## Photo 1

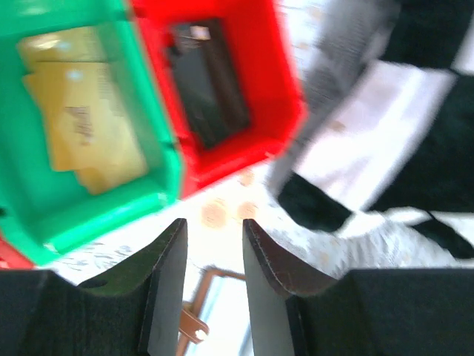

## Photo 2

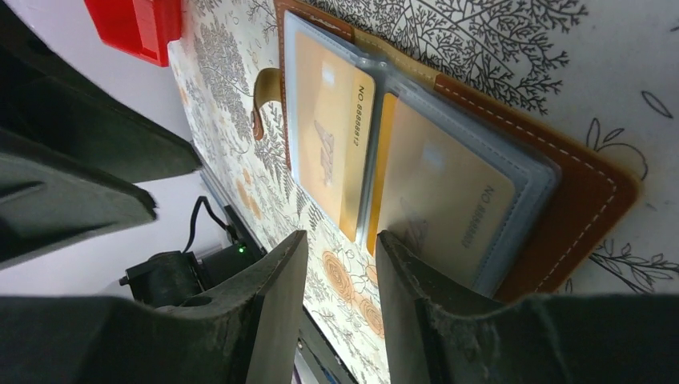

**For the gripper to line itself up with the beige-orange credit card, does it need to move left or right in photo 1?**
Left.

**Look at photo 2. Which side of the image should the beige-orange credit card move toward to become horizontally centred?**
Left.

